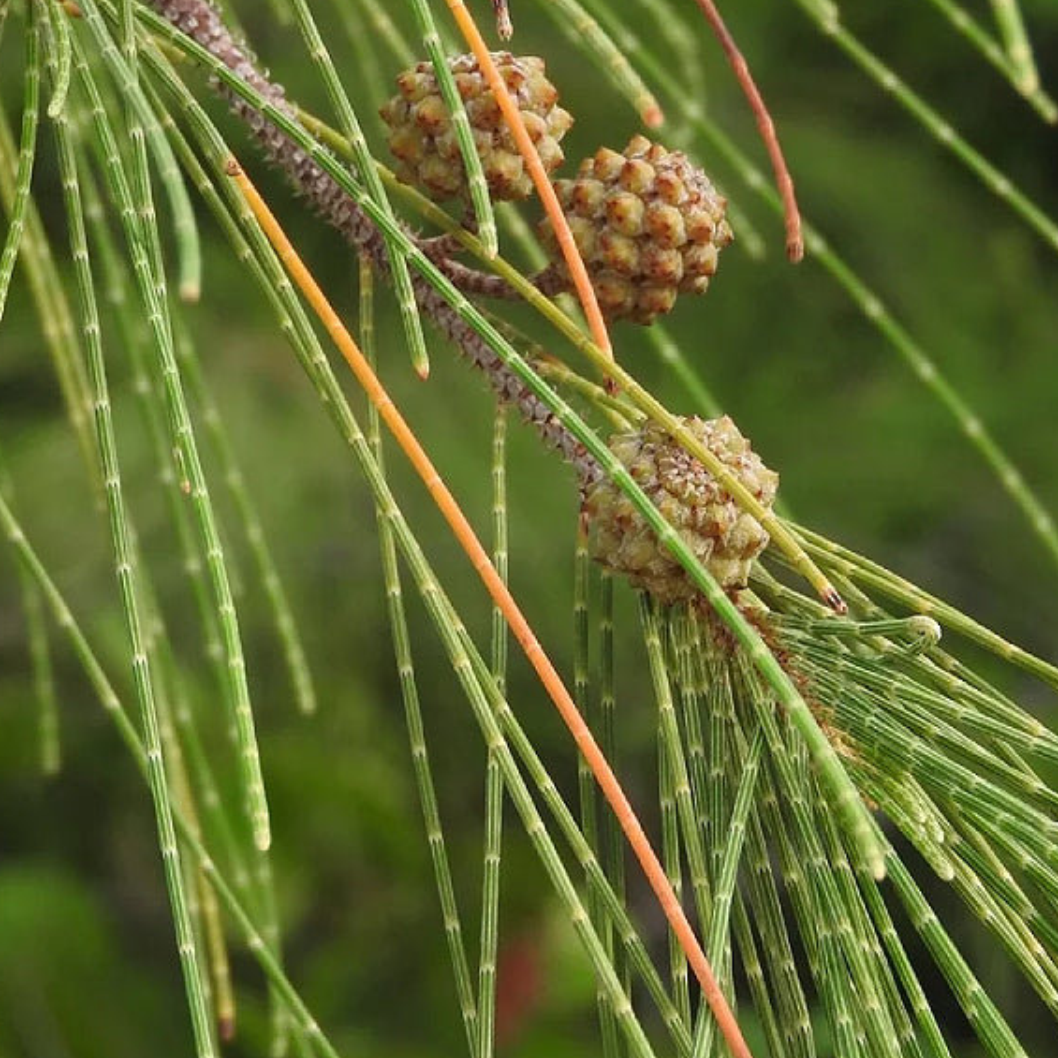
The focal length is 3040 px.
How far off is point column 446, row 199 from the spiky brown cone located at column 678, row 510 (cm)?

2.8 cm

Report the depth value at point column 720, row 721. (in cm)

19.2 cm

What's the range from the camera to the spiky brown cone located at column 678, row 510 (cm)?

18.7 cm

